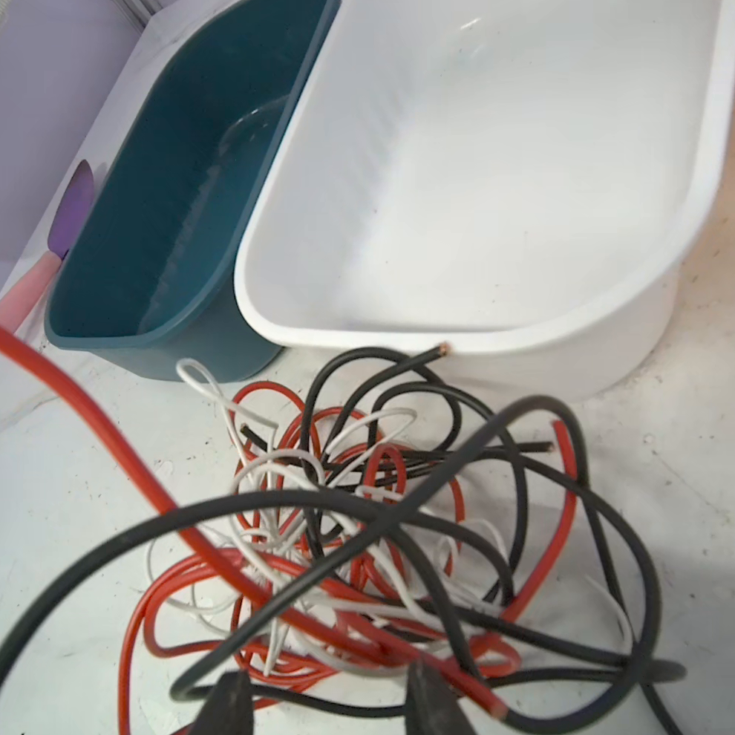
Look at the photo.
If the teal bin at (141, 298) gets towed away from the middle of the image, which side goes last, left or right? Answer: Right
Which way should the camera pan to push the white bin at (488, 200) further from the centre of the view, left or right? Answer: Left
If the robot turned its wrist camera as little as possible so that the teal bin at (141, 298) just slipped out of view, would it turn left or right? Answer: Right
